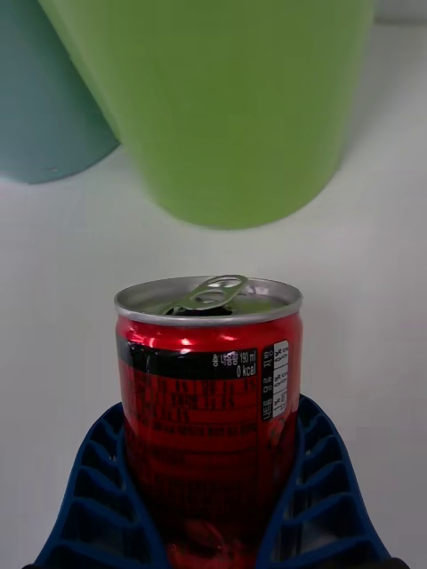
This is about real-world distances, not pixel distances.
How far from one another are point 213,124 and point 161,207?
0.10 meters

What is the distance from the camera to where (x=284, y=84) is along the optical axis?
0.14 m

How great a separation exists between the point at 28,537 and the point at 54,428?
2.15 inches

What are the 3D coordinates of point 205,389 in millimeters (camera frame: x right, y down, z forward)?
(-1, 26, 87)

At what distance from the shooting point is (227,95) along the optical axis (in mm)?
142

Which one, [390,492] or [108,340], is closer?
[390,492]

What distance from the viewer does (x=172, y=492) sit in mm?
93

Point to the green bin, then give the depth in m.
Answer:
[221,98], 0.143 m

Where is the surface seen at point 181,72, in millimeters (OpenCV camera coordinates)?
(-11, -82, 133)

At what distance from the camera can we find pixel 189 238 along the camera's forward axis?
0.24 metres

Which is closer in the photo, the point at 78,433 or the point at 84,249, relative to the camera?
the point at 78,433

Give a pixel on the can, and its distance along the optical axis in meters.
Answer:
(210, 390), 0.087 meters

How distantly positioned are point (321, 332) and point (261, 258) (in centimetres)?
5.9

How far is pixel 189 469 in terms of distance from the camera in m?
0.09

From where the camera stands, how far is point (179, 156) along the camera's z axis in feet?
0.58

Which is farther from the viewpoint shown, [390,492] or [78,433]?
[78,433]

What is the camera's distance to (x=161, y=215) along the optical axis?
0.25 metres

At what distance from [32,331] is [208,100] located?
182 mm

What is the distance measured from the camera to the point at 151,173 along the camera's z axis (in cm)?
20.6
